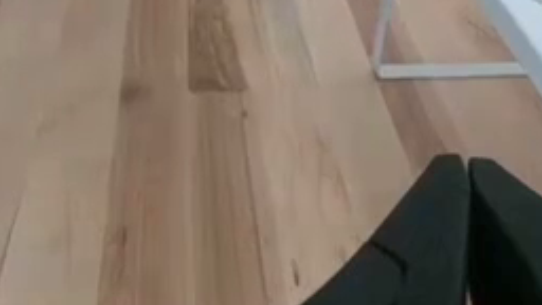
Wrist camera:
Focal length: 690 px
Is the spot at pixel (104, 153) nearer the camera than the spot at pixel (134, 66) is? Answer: yes
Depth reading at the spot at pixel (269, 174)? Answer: 0.411 meters
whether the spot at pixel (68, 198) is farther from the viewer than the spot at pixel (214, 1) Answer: no
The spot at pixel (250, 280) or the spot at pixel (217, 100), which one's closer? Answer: the spot at pixel (250, 280)
